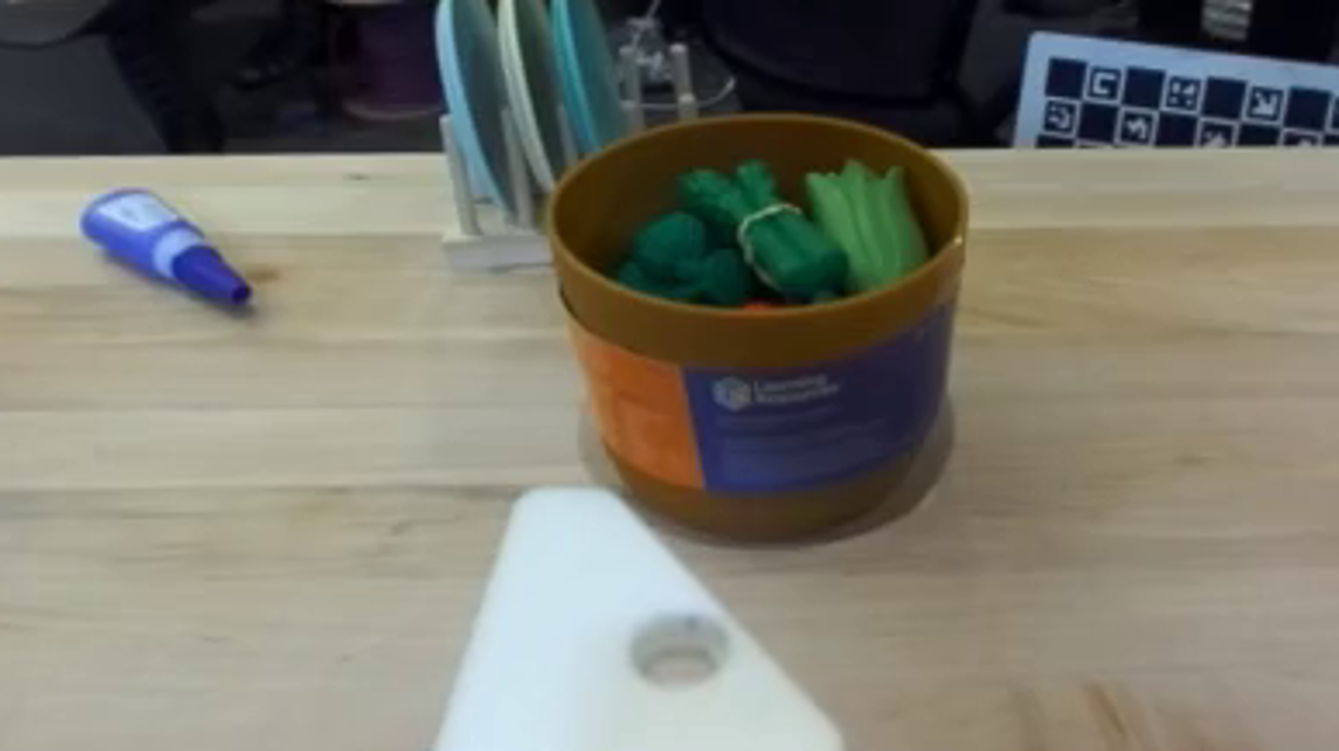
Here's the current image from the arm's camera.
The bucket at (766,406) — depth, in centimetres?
38.3 centimetres.
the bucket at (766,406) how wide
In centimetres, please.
12.0 centimetres.
